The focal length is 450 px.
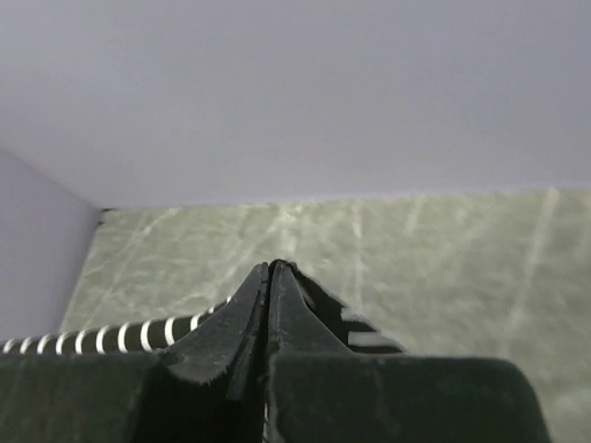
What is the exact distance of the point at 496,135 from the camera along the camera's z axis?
18.35 inches

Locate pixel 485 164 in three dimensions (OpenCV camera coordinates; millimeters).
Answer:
(217, -66, 515)

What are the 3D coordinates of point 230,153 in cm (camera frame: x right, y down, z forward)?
(-8.8, -9.2, 61.3)

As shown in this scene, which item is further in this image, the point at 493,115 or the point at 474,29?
the point at 493,115

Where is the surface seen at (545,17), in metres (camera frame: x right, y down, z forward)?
(0.184, -0.150, 0.330)

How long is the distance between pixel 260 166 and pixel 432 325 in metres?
0.30

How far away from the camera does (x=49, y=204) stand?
0.85 meters

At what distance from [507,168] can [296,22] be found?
298 mm

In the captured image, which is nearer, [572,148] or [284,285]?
[284,285]

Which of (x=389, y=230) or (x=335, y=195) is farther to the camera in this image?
(x=335, y=195)

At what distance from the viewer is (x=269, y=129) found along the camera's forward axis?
540mm

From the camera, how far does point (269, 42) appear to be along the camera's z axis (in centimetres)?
40.7

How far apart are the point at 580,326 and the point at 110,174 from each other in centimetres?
70.4

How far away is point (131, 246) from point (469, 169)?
0.59m

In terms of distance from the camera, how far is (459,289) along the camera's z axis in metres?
0.52

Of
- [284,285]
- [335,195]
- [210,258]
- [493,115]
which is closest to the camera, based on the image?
[284,285]

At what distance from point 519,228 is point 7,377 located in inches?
22.15

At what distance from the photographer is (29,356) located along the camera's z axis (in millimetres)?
34

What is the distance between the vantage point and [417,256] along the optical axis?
562 millimetres

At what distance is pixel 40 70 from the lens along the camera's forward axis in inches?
20.42

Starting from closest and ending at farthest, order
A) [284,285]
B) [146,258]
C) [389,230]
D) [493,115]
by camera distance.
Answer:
[284,285] → [493,115] → [389,230] → [146,258]

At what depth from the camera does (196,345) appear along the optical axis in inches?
3.17

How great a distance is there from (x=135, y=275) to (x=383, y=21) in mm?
602
